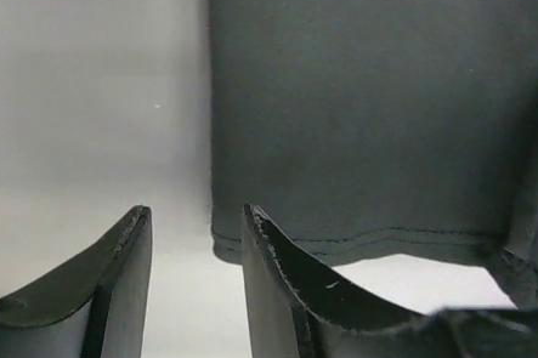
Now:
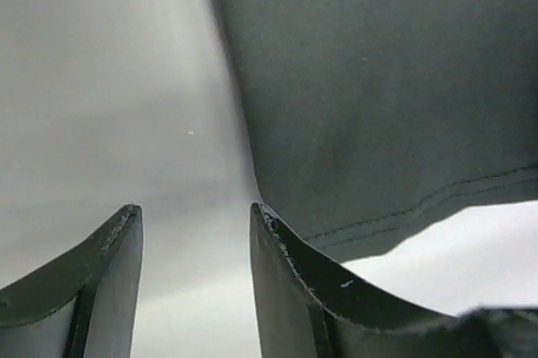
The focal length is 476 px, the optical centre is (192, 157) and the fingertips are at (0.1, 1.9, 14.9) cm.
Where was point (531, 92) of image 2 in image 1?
[484, 164]
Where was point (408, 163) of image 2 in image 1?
[353, 195]
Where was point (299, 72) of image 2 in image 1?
[270, 78]
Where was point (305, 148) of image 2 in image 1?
[260, 154]
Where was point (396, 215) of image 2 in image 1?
[329, 242]
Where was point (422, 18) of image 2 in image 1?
[396, 62]
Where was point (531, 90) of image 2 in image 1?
[484, 161]
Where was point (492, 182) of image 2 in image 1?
[428, 237]
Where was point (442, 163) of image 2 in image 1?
[385, 204]
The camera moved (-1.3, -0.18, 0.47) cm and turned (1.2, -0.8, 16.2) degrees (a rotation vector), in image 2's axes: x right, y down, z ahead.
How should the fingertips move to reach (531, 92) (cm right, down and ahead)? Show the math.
In image 1: (484, 164)
Lens distortion: small
With the camera's turn undone = (484, 164) rotated by (-1.2, 0.8, -16.2) degrees = (484, 91)
Parallax in x = 484 − 531 = -47 px
Pixels from centre = 484 − 192 = 292 px
Depth = (focal length × move right − pixels from centre × move ahead) ÷ parallax = (476 × (-1.3) − 292 × 0.47) ÷ (-47) = (-618.8 − 137.24) ÷ (-47) = -756.04 ÷ (-47) = 16.1 cm
Right of the camera = (x − centre x) × depth ÷ focal length = (531 − 192) × 16.1 ÷ 476 = 11.5 cm
Down from the camera = (y − centre y) × depth ÷ focal length = (92 − 157) × 16.1 ÷ 476 = -2.2 cm
From the fingertips = (right, down, depth) − fingertips = (11.5, -2.2, 16.1) − (0.1, 1.9, 14.9) = (11.4, -4.1, 1.2) cm
Between the fingers? no
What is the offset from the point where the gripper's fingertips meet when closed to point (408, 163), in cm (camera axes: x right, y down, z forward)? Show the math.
In image 1: (353, 195)
Lens distortion: small
With the camera's turn undone = (353, 195) rotated by (-1.2, 0.8, -16.2) degrees = (366, 157)
Parallax in x = 366 − 408 = -42 px
Pixels from centre = 366 − 192 = 174 px
Depth = (focal length × move right − pixels from centre × move ahead) ÷ parallax = (476 × (-1.3) − 174 × 0.47) ÷ (-42) = (-618.8 − 81.78) ÷ (-42) = -700.58 ÷ (-42) = 16.7 cm
Right of the camera = (x − centre x) × depth ÷ focal length = (408 − 192) × 16.7 ÷ 476 = 7.6 cm
Down from the camera = (y − centre y) × depth ÷ focal length = (163 − 157) × 16.7 ÷ 476 = 0.2 cm
From the fingertips = (right, down, depth) − fingertips = (7.6, 0.2, 16.7) − (0.1, 1.9, 14.9) = (7.5, -1.7, 1.8) cm
Between the fingers? no
